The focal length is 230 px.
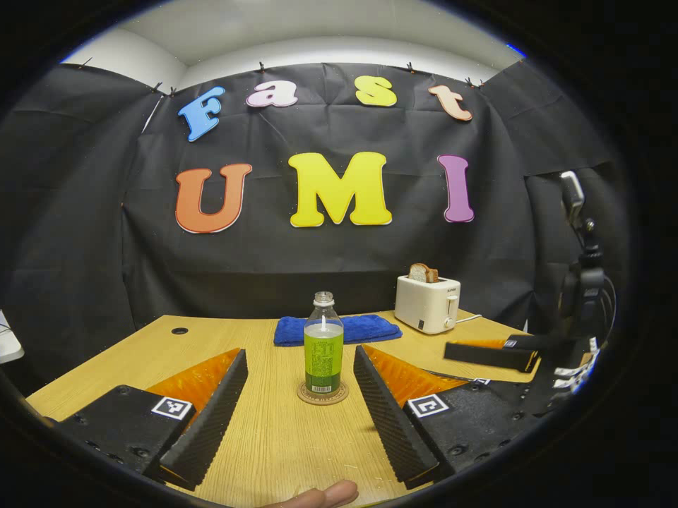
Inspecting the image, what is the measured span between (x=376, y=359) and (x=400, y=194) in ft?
2.301

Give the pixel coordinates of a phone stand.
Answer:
(591, 254)

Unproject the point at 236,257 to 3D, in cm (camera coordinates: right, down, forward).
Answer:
(-31.2, 1.3, 63.8)

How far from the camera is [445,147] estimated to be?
759 mm

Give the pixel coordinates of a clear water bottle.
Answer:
(323, 353)

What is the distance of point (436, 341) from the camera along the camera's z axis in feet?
1.567

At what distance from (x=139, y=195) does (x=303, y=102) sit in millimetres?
746

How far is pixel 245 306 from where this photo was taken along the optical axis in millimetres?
653

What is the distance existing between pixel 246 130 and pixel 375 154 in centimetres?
47.7

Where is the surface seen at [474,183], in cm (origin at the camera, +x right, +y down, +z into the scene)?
(55.6, -31.2, 74.6)

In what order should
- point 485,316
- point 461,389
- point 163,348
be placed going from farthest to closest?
point 485,316 → point 163,348 → point 461,389

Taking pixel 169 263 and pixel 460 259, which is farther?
pixel 460 259

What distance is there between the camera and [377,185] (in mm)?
716

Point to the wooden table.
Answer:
[270, 437]

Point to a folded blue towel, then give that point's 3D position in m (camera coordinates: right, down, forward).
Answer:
(366, 329), at (0.078, 0.220, 0.557)

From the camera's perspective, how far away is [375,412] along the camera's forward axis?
8.9 cm

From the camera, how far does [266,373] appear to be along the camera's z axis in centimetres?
34.3

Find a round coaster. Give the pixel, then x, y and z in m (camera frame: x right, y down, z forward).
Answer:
(323, 394), at (-0.013, 0.237, 0.275)

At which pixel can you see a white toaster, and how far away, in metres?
(427, 303), 0.539 metres

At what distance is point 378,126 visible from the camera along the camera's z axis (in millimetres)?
726

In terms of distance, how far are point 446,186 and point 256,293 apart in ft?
2.592

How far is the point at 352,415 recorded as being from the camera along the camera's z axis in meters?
0.235

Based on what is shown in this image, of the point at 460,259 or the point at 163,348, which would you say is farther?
the point at 460,259
